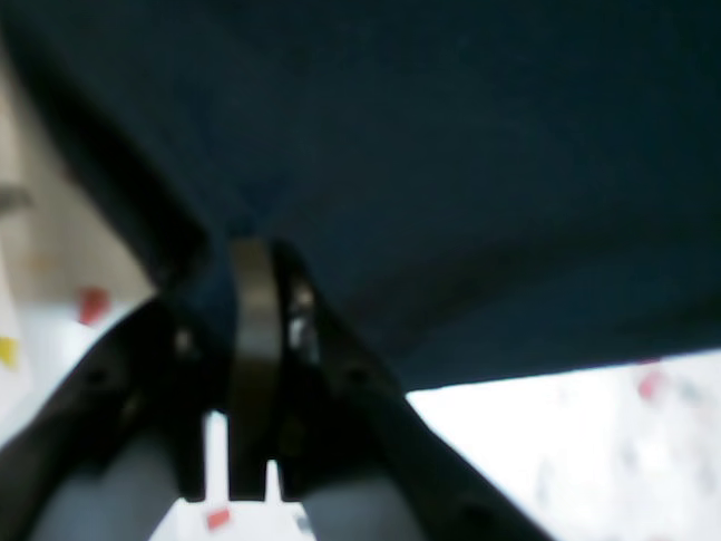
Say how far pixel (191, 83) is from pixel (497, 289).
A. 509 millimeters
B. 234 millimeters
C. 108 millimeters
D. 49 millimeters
C.
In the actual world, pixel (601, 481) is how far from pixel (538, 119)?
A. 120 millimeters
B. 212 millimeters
A.
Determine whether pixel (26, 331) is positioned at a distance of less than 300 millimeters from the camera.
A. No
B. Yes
B.
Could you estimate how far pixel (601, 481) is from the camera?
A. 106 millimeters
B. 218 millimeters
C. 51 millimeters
B.
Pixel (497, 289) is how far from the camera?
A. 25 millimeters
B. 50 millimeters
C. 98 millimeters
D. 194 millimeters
D.
